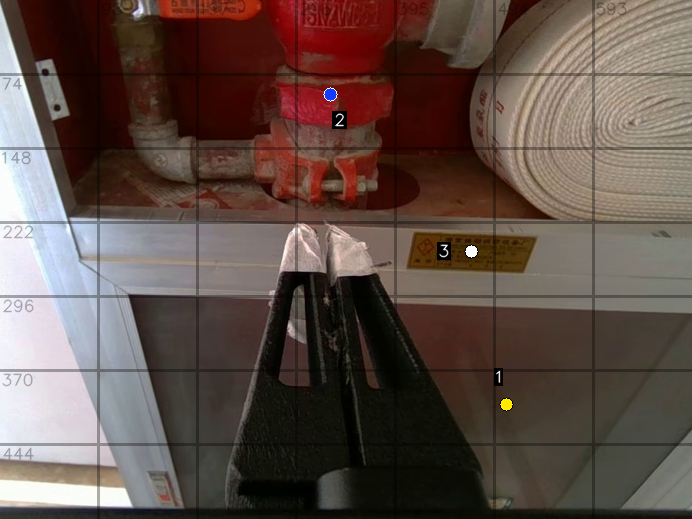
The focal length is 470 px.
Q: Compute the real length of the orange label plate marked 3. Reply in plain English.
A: That's around 9.4 cm.
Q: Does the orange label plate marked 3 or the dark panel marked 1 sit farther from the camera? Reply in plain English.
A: The dark panel is further away.
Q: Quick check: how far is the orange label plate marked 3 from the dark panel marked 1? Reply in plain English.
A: About 20.8 cm apart.
